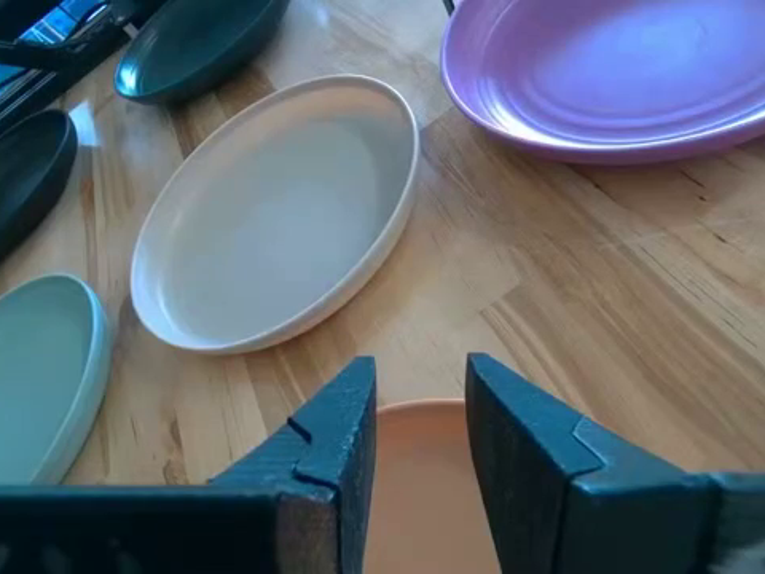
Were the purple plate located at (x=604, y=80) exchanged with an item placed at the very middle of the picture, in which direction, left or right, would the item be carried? Right
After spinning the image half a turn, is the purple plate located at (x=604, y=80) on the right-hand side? No
